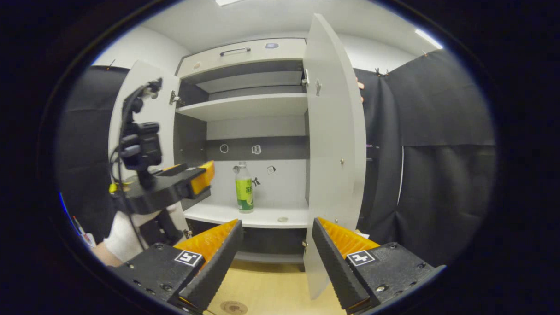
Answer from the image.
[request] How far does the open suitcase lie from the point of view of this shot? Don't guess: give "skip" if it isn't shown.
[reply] skip
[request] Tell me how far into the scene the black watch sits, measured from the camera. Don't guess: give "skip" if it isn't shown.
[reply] skip
